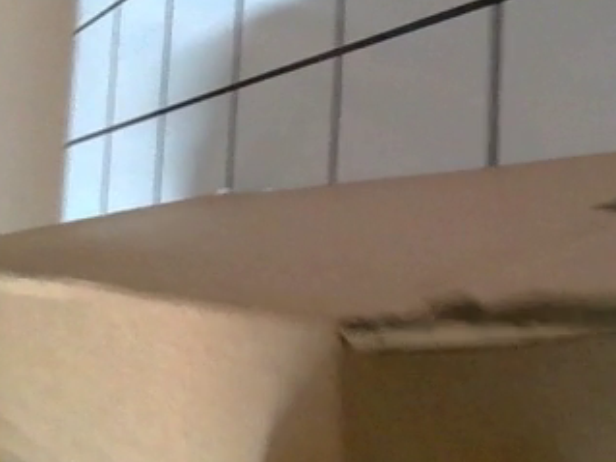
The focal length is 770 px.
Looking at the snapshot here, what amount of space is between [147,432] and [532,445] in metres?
0.061

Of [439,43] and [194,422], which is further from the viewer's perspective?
[439,43]

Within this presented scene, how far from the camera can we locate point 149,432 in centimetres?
12.1

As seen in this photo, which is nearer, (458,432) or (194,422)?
(458,432)

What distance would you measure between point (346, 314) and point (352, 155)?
263 mm

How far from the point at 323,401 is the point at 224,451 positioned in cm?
2.4

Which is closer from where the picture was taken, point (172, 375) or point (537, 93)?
point (172, 375)

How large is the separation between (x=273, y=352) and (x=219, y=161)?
0.366 m

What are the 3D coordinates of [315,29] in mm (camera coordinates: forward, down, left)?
(376, -99, -4)

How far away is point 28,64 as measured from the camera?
732 millimetres

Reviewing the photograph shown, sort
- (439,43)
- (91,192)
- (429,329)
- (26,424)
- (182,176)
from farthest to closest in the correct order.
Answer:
(91,192)
(182,176)
(439,43)
(26,424)
(429,329)

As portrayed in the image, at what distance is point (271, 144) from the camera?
40.3 centimetres

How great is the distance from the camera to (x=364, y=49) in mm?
342

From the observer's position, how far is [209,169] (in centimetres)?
45.9

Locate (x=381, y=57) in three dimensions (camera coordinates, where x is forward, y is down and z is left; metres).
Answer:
(0.330, -0.076, -0.032)

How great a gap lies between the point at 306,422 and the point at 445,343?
18 millimetres

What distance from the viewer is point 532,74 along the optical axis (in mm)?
259

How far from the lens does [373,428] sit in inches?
3.15

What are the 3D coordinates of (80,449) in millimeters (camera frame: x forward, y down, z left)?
(147, 40, 42)

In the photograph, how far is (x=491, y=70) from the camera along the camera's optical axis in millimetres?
275

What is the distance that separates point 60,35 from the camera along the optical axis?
2.446 feet

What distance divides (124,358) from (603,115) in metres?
0.171

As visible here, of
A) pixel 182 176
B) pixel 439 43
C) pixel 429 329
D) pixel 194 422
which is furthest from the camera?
pixel 182 176
